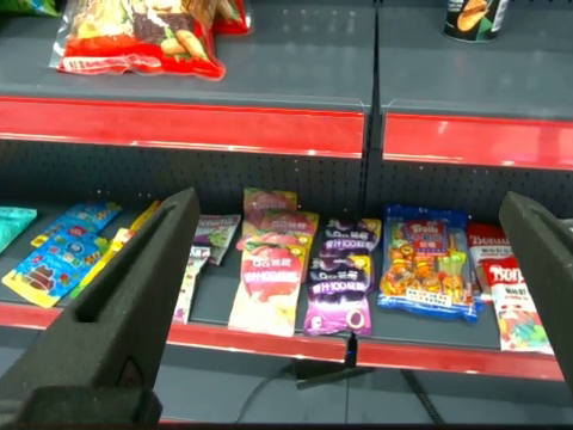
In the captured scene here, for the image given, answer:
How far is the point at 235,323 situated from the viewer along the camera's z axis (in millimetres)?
646

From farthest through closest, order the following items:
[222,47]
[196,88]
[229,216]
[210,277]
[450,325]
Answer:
1. [229,216]
2. [210,277]
3. [450,325]
4. [222,47]
5. [196,88]

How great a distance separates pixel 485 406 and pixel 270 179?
0.70 meters

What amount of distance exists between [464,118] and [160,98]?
0.27 metres

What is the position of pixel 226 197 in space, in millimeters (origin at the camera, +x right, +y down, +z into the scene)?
(-124, -35, 858)

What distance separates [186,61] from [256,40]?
104mm

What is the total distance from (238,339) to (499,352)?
41.0 cm

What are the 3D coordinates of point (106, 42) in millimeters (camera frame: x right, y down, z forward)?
(-176, -171, 417)

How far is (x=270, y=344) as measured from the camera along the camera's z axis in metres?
0.63

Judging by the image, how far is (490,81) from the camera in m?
0.36

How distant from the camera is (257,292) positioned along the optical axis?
66.6 centimetres

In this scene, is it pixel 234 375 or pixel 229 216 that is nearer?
pixel 229 216

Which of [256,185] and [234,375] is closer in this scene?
[256,185]

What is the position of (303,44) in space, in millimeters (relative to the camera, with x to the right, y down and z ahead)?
(22, -194, 456)

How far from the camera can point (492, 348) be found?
584mm

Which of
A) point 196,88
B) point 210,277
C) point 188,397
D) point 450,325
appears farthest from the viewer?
point 188,397

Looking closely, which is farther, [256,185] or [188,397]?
[188,397]

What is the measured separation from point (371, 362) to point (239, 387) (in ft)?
1.38

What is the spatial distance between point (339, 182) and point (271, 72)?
39.7 centimetres

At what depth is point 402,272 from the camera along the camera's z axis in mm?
653

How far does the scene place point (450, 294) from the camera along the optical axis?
62.1cm

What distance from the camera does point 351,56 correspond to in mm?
425

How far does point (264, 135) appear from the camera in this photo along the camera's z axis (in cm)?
35.9
